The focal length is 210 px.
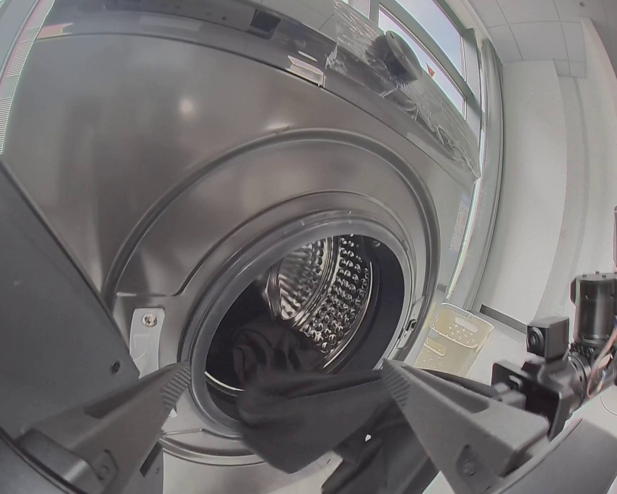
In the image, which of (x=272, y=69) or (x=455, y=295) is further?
(x=455, y=295)

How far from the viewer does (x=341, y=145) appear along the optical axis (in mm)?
175

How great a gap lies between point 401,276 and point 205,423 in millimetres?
307

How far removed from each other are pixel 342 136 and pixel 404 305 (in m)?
0.26

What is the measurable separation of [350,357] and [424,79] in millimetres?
450

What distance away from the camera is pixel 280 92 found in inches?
5.19

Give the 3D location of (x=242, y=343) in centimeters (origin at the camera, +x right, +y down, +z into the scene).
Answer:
(-11.8, 17.6, 35.6)

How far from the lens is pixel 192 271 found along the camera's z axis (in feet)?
0.46

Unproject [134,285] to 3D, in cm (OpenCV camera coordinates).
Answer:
(-11.8, 2.6, 11.7)

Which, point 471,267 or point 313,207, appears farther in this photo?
point 471,267

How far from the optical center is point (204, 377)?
163mm

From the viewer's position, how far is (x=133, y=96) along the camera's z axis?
0.278 feet

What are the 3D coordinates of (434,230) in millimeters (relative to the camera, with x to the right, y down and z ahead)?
(188, -26, 300)

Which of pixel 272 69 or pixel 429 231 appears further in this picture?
pixel 429 231

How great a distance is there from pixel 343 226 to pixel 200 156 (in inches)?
5.26

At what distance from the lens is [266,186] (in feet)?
0.50

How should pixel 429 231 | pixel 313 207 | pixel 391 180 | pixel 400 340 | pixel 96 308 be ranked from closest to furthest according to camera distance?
pixel 96 308 → pixel 313 207 → pixel 391 180 → pixel 429 231 → pixel 400 340

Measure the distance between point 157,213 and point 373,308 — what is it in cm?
35.2

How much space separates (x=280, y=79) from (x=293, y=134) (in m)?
0.04

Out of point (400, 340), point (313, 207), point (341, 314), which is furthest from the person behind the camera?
point (341, 314)

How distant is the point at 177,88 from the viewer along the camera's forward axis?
97 mm

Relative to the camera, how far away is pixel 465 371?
622 millimetres

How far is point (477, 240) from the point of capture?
5.663ft
